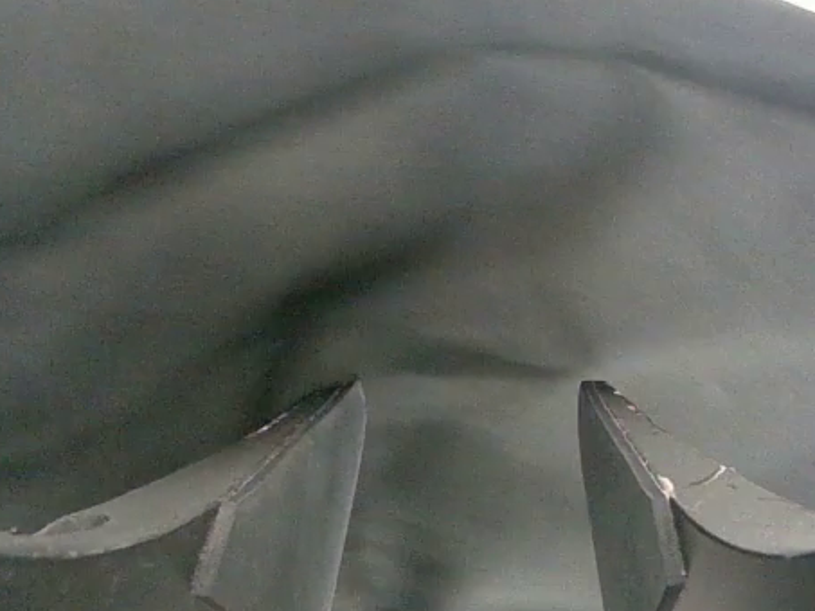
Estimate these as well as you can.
Give the lateral move that would center the gripper on the cloth at (502, 148). Give it in cm. Right: 0.5 centimetres.
